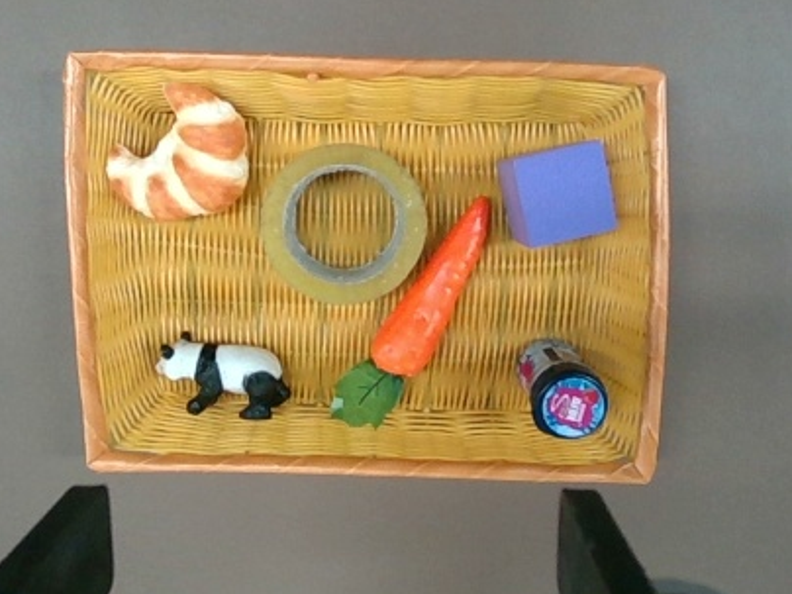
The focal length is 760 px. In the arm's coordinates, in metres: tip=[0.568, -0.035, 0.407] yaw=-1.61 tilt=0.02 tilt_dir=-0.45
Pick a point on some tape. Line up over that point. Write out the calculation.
Tape: at (334, 287)
Spot straight below the gripper: (365, 299)
Gap right in the picture ~ -0.021 m
Gap up in the picture ~ 0.009 m
Picture right, in the arm's axes = (cos(yaw), sin(yaw)) = (cos(-1.61), sin(-1.61)) = (-0.039, -0.999)
Picture up, in the arm's axes = (-sin(yaw), cos(yaw)) = (0.999, -0.039)
Move = gap right * picture right + gap up * picture up = -0.021 * (-0.039, -0.999) + 0.009 * (0.999, -0.039) = (0.010, 0.021) m
New position = tip + move = (0.568, -0.035) + (0.010, 0.021) = (0.578, -0.014) m
Distance to move = sqrt(0.010**2 + 0.021**2) = 0.023 m
Lined up already (within 0.02 m)? 0.023 >= 0.02, so no
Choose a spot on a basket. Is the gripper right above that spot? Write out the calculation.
Basket: at (151, 283)
Spot straight below the gripper: (365, 299)
Gap right in the picture ~ -0.160 m
Gap up in the picture ~ 0.010 m
Picture right, in the arm's axes = (cos(yaw), sin(yaw)) = (cos(-1.61), sin(-1.61)) = (-0.039, -0.999)
Picture up, in the arm's axes = (-sin(yaw), cos(yaw)) = (0.999, -0.039)
Move = gap right * picture right + gap up * picture up = -0.160 * (-0.039, -0.999) + 0.010 * (0.999, -0.039) = (0.016, 0.159) m
New position = tip + move = (0.568, -0.035) + (0.016, 0.159) = (0.584, 0.124) m
Distance to move = sqrt(0.016**2 + 0.159**2) = 0.160 m
Lined up (within 0.02 m)? 0.160 >= 0.02, so no
